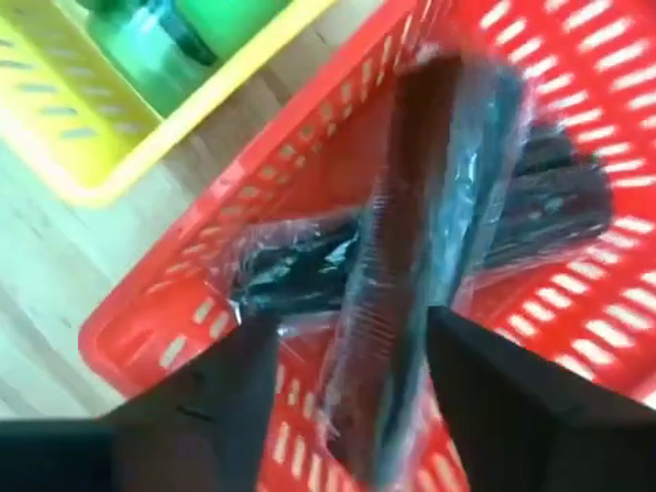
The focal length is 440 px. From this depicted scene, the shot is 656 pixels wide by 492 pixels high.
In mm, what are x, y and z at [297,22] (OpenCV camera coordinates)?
(-6, -43, 85)

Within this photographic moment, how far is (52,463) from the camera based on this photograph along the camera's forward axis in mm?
35

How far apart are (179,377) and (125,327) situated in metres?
0.05

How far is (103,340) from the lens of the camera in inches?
4.05

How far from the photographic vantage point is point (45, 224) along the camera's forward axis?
151mm

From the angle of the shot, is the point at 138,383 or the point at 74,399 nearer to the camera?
the point at 138,383

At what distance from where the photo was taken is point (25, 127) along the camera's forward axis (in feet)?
0.32

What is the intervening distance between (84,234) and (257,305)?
2.67 inches

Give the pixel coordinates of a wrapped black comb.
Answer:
[425, 234]

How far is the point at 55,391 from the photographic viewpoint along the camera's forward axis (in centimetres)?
16.3

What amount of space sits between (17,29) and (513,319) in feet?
0.57

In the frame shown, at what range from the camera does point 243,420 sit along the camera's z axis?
0.07 meters

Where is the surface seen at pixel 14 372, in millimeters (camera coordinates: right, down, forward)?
(-117, 47, 161)

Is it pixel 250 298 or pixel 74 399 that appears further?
pixel 74 399

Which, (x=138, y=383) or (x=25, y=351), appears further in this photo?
(x=25, y=351)

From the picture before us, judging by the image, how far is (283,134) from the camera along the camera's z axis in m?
0.09

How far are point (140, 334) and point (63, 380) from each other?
75mm

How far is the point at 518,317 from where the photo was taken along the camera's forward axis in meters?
0.15
